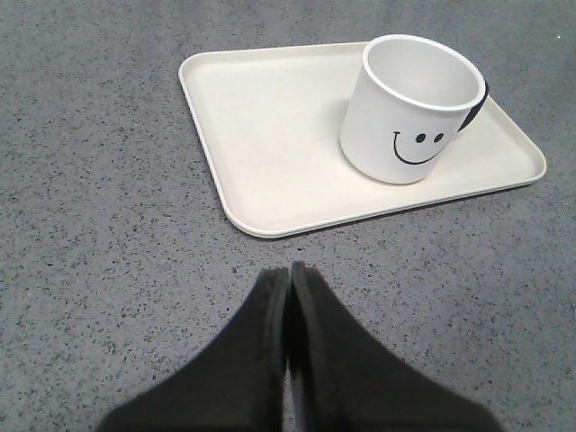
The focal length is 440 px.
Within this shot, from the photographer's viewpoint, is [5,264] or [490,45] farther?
[490,45]

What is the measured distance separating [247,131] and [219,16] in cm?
18.9

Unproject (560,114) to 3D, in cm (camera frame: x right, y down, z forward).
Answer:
(29.0, -8.7, 47.6)

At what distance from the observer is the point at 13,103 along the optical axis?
0.36m

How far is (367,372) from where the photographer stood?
7.0cm

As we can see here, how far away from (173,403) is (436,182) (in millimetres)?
354

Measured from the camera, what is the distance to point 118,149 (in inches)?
13.82

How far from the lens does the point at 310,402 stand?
0.07 meters

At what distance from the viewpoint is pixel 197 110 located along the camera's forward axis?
39.0 cm

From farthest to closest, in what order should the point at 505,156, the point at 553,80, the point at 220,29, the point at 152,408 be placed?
the point at 553,80, the point at 220,29, the point at 505,156, the point at 152,408

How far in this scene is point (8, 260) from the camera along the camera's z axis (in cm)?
27.9

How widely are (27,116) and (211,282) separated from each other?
21.1 cm

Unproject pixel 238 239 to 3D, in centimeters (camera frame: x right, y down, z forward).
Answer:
(-3.6, 3.1, 31.5)

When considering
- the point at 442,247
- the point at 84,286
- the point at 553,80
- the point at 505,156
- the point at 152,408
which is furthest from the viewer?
the point at 553,80

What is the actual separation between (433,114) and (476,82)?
0.186ft

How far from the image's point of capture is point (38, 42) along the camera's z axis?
1.372 ft

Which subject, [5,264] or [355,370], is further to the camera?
[5,264]

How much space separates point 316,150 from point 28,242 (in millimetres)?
226

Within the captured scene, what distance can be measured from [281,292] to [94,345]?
196 millimetres

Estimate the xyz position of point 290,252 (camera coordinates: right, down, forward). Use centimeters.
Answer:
(0.1, 4.0, 31.5)

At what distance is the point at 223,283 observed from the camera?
0.29 meters

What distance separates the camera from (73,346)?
25.3cm

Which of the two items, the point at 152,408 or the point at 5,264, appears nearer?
the point at 152,408
